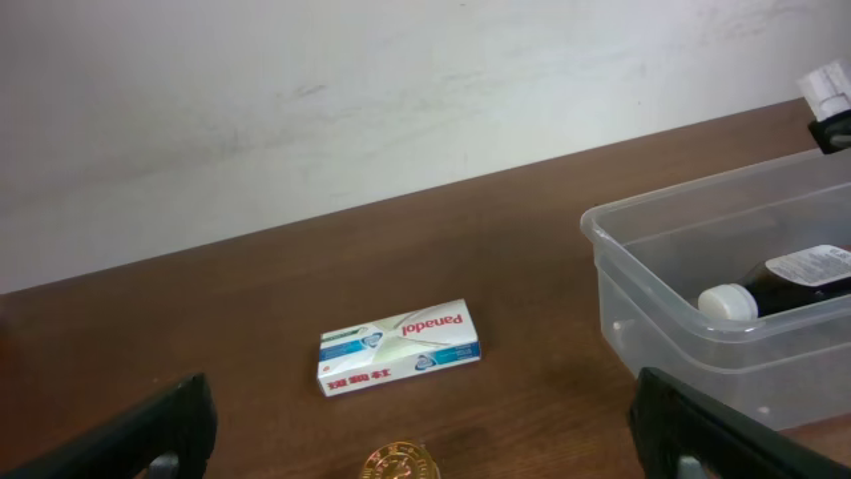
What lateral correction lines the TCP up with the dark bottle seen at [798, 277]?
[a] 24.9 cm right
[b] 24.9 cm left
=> a
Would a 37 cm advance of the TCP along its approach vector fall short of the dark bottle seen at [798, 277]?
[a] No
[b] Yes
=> a
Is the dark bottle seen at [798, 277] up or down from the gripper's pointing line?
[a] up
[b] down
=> b
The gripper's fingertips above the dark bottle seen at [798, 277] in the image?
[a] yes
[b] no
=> b
